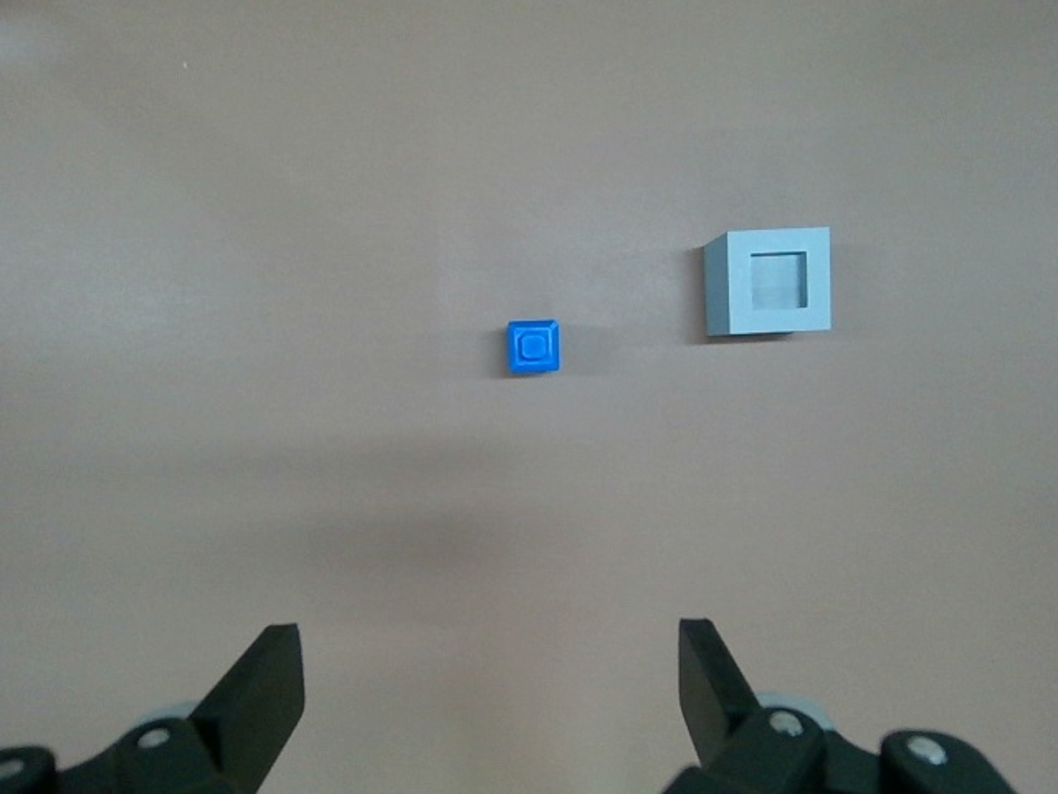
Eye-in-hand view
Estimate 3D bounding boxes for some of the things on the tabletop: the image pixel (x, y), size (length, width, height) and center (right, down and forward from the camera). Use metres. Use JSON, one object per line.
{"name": "small blue cube", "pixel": [756, 282], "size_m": [0.098, 0.090, 0.078], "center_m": [0.218, -0.105, 0.599]}

